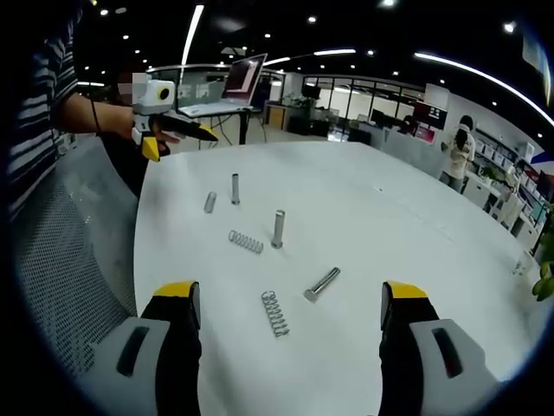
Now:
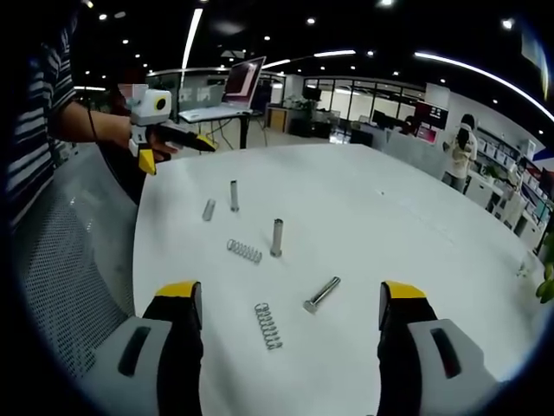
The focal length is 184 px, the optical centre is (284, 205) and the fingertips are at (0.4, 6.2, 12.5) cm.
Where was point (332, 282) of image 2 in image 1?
[332, 273]
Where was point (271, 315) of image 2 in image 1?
[277, 303]
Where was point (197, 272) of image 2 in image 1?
[198, 265]
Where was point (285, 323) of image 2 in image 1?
[290, 312]
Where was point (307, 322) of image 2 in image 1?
[309, 312]
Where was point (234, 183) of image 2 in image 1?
[235, 176]
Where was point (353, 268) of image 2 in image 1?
[352, 261]
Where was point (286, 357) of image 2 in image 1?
[290, 347]
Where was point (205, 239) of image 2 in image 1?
[206, 231]
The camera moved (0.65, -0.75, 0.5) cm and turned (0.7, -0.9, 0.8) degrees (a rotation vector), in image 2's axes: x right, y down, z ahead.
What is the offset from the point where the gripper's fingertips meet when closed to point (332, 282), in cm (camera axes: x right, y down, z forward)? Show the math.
Match in image 1: (332, 273)
Lens distortion: small
Corrected for the turn = (332, 273) rotated by (-0.7, 0.9, -0.8) degrees = (336, 275)
Shift in y = 275 - 282 = -7 px, too small to triangulate
Depth by eye ≈ 21.4 cm
Right of the camera ≈ 6.1 cm
Down from the camera ≈ 9.9 cm
From the fingertips = (right, down, depth) - fingertips = (6.1, 9.9, 21.4) - (0.4, 6.2, 12.5) = (5.7, 3.7, 8.9) cm
If I closed now, would that point be between the fingertips? no
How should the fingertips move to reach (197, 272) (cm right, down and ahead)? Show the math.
Match in image 1: (198, 265)
Lens distortion: too large to triangulate
Depth by eye ≈ 21.1 cm
Right of the camera ≈ -11.3 cm
Down from the camera ≈ 8.8 cm
From the fingertips = (right, down, depth) - fingertips = (-11.3, 8.8, 21.1) - (0.4, 6.2, 12.5) = (-11.7, 2.6, 8.6) cm
If I closed now, would that point be between the fingertips? no
